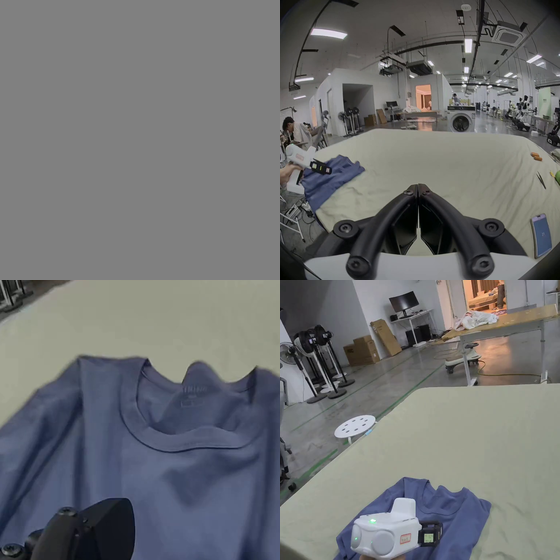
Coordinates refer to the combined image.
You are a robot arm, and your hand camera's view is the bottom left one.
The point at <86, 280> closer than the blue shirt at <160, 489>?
No
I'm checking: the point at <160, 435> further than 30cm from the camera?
No
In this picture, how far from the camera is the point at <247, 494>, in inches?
6.0
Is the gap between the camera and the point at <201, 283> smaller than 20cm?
No
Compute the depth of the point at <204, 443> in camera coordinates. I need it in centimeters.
18.1
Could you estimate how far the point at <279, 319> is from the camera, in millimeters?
334
